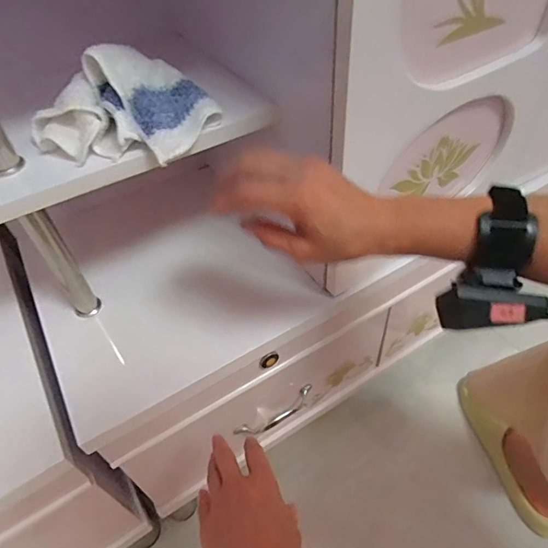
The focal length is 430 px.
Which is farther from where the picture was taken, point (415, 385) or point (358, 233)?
point (415, 385)

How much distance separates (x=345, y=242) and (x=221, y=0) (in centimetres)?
31.6

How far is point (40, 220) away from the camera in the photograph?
41.3 centimetres

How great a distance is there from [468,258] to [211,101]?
10.06 inches

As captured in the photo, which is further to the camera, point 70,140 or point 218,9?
point 218,9

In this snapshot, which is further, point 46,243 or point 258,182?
point 46,243

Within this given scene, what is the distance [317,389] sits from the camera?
66.6 cm

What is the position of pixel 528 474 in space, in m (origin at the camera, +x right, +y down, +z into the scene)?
(0.385, 0.304, 0.648)

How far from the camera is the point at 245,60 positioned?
474 mm

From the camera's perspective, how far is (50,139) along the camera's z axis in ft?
1.162

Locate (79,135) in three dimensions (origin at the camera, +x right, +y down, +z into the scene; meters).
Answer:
(-0.166, -0.118, 0.365)

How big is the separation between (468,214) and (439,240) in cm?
2.6

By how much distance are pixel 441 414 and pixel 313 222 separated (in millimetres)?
629

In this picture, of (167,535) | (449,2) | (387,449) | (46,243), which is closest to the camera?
(449,2)

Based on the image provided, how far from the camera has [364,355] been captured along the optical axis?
28.31 inches

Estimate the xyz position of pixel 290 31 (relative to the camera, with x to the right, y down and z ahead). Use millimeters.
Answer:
(16, -236, 417)

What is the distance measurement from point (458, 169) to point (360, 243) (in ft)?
0.909

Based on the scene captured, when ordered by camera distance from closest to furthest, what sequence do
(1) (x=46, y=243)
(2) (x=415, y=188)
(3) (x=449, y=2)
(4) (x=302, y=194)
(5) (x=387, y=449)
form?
(4) (x=302, y=194), (3) (x=449, y=2), (1) (x=46, y=243), (2) (x=415, y=188), (5) (x=387, y=449)

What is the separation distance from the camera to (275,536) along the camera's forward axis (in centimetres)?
30.6

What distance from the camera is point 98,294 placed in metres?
0.523

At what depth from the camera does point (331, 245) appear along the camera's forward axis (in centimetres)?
30.1

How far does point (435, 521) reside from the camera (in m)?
0.713

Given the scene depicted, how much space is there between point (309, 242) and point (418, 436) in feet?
2.011
